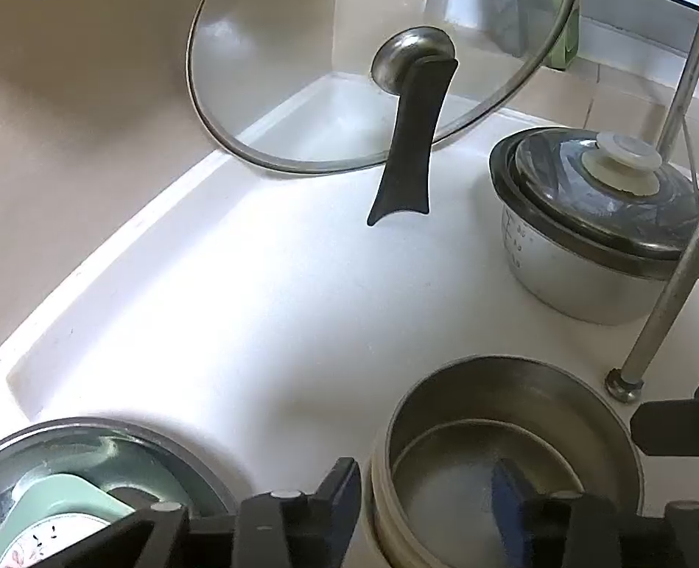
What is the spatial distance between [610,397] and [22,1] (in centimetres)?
43.6

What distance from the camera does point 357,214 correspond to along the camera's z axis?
48.6cm

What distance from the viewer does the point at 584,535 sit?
0.08 m

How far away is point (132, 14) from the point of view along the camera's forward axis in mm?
304

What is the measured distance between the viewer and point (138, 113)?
0.35 meters

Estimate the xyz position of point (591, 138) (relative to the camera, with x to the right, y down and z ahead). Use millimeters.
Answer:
(195, -125, 415)

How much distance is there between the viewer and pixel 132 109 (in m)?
0.34

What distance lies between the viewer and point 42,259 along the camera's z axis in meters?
0.30

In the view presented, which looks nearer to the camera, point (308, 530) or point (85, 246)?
point (308, 530)

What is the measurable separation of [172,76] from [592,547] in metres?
0.39

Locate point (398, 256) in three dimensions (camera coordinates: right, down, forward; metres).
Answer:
(0.039, -0.022, 0.444)

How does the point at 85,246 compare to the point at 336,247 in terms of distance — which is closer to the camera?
the point at 85,246

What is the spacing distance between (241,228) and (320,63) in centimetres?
23.1

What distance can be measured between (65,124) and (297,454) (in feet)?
0.79

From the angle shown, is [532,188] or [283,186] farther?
[283,186]

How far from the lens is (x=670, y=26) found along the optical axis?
52.8 centimetres

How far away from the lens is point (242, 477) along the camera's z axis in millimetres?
296

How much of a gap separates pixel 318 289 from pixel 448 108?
0.876 feet

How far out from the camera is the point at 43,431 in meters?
0.27

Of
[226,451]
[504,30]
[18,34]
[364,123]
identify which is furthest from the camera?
[364,123]

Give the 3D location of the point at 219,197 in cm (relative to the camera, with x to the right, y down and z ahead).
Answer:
(-11.1, -7.4, 45.6)

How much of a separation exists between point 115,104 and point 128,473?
0.738 ft

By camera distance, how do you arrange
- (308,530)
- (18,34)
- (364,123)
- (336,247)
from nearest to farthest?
1. (308,530)
2. (18,34)
3. (336,247)
4. (364,123)
